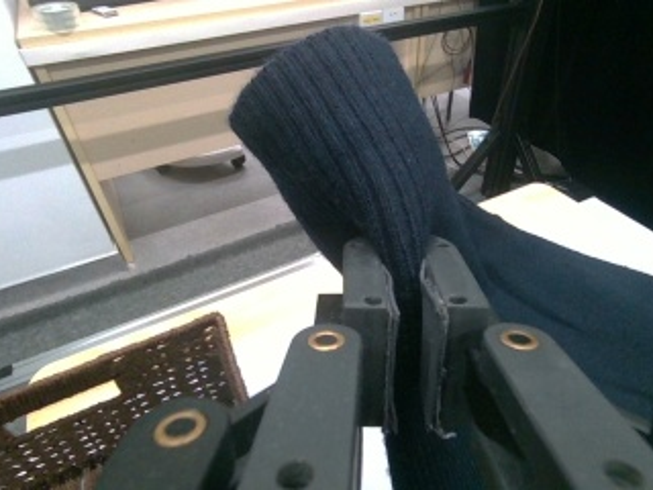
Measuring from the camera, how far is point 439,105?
2.301 metres

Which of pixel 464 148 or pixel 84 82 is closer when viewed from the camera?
pixel 84 82

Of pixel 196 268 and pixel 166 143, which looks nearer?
pixel 166 143

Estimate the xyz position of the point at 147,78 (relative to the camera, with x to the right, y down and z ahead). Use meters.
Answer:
(-0.374, -0.351, 0.943)

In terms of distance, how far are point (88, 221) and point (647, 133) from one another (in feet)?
5.550

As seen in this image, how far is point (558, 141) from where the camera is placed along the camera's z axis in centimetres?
162.9

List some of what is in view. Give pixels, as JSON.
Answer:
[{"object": "knit", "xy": [366, 154]}]

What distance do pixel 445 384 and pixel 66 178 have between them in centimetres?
143.1

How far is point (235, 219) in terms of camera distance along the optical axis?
5.601 feet

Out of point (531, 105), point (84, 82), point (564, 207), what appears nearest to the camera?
point (564, 207)

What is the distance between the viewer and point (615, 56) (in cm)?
127.3

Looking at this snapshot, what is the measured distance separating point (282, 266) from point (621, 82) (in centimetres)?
120.0

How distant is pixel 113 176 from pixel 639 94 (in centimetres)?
158.6

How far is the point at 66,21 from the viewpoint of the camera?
42.61 inches

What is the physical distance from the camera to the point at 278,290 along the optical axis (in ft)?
1.906

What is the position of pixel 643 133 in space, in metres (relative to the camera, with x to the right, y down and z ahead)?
(0.945, -0.332, 1.260)

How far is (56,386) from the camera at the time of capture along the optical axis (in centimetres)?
33.8

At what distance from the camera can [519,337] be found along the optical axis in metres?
0.069
